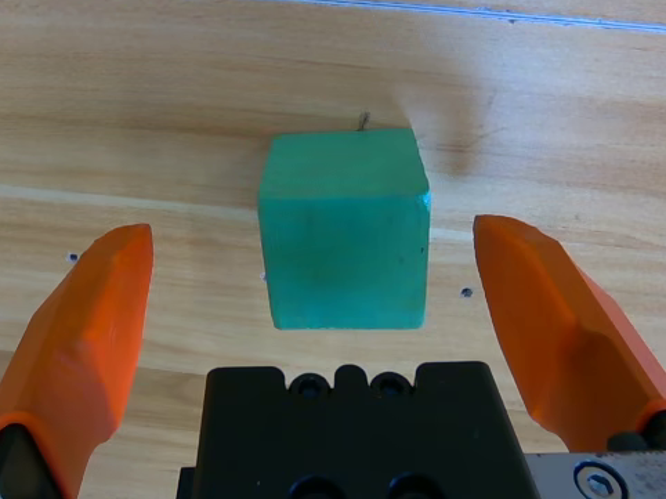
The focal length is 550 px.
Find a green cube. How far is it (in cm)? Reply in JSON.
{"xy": [346, 228], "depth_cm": 12.8}
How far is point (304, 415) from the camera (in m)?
0.07
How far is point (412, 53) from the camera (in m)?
0.15
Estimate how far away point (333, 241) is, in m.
0.13
